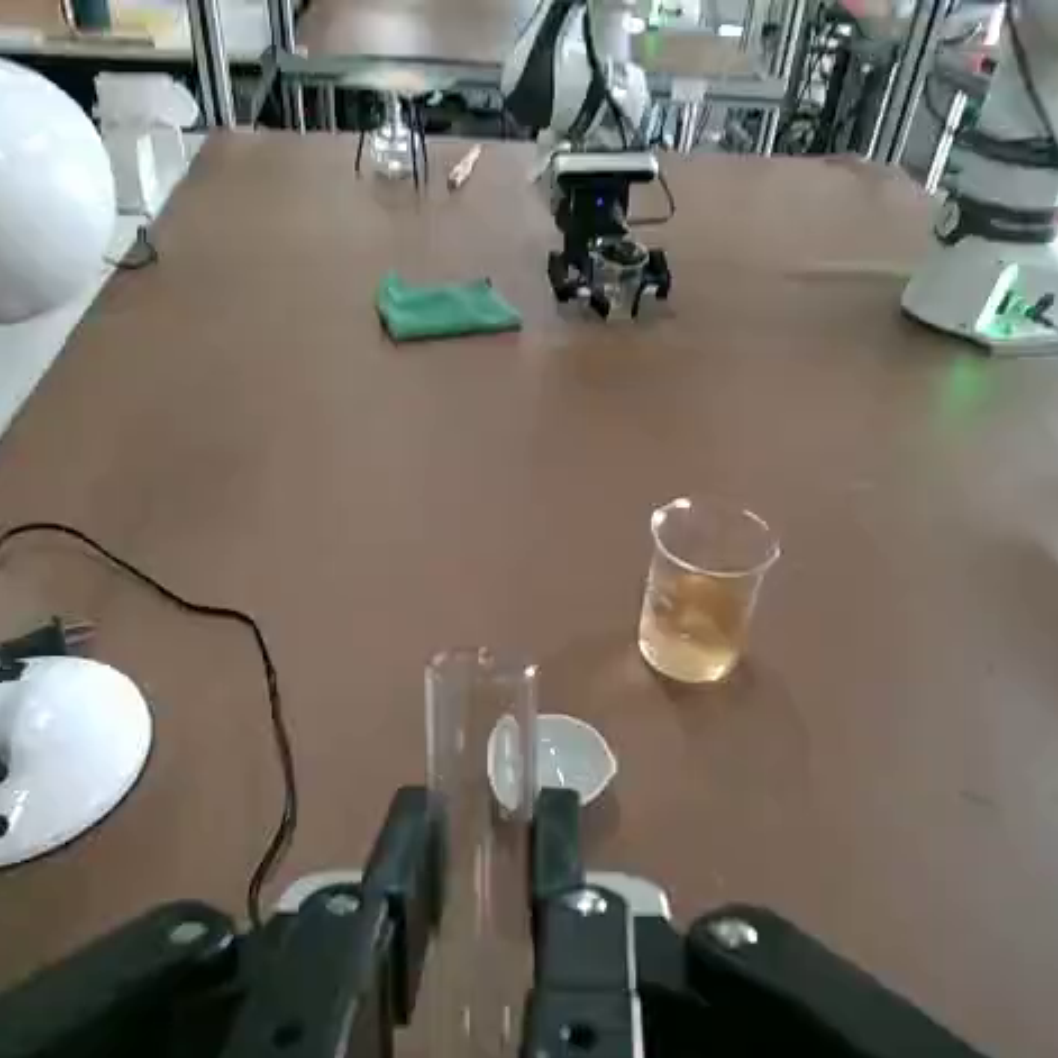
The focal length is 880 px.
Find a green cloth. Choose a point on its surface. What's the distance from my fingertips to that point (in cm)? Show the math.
Where the fingertips would meet: pixel (489, 834), depth: about 15.6 cm
Green cloth: pixel (421, 313), depth: about 93.4 cm
Forward = object depth - fingertip depth = 93.4 - 15.6 = 77.8 cm
Right of the fingertips: about -11.5 cm
Down from the fingertips: about -30.6 cm
Total distance = sqrt(forward^2 + right^2 + down^2) = sqrt(77.8^2 + (-11.5)^2 + (-30.6)^2) = 84.4 cm
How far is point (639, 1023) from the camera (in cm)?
8.1
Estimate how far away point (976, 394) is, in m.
0.90
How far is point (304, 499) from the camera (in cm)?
68.7
